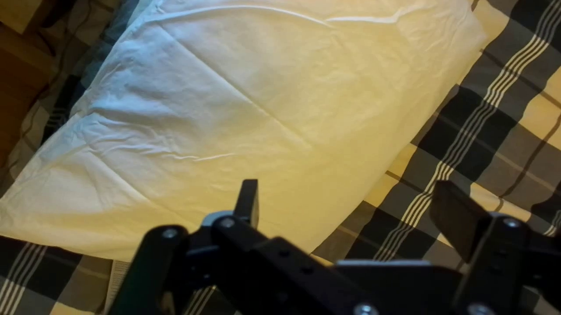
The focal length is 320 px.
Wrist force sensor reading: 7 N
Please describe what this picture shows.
The picture shows a white pillow lying on dark and light plaid bedding, with the black parts of a gripper visible along the lower edge.
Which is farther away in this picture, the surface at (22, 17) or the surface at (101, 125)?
The surface at (22, 17)
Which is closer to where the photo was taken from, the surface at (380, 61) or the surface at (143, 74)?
The surface at (143, 74)
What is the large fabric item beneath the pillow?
The pillow is lying on top of a plaid bed covering.
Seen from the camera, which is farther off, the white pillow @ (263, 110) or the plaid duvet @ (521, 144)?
The plaid duvet
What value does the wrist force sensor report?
The wrist force sensor reports 7 N.
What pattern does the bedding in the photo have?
The bedding has a plaid pattern of dark and light bands with thin pale lines.
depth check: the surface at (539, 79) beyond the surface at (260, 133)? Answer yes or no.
Yes
